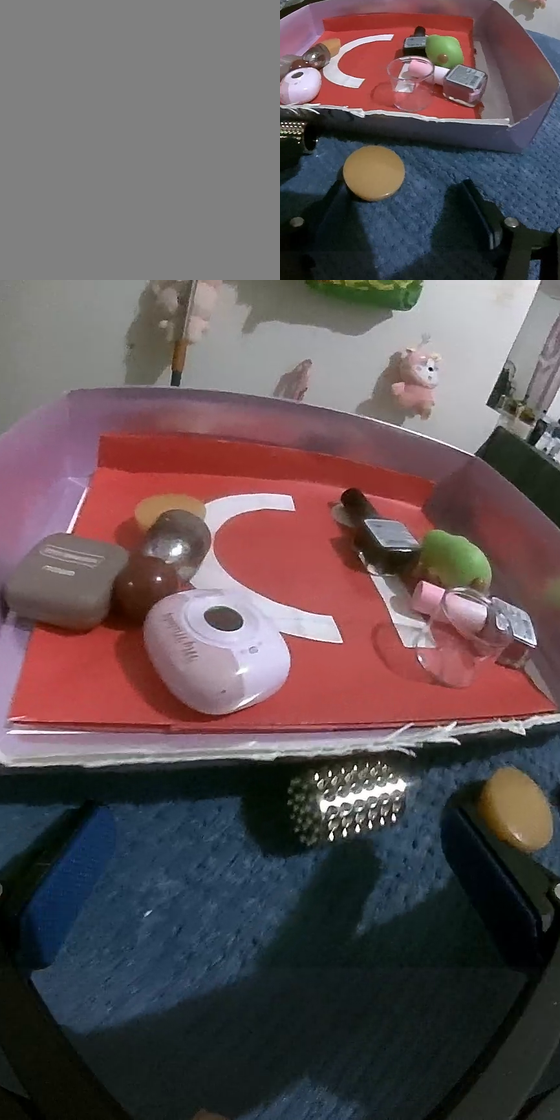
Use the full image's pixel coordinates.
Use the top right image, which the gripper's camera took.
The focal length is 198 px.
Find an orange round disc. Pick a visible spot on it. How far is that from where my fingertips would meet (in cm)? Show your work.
Where the fingertips would meet: at (404, 186), depth ≈ 12.9 cm
Orange round disc: at (373, 168), depth ≈ 12.1 cm
Ahead = object depth − fingertip depth = 12.1 − 12.9 = -0.8 cm
Right of the fingertips ≈ -1.9 cm
Down from the fingertips ≈ -1.4 cm
Straight-line distance = √(ahead² + right² + down²) = √((-0.8)² + (-1.9)² + (-1.4)²) = 2.5 cm
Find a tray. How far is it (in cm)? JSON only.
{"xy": [435, 128], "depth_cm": 12.0}
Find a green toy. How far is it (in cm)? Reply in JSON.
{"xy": [444, 50], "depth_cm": 17.6}
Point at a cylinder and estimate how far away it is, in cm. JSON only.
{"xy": [290, 130], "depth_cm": 13.4}
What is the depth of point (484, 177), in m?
0.12
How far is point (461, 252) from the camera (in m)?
0.10
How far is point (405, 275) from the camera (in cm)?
8.9
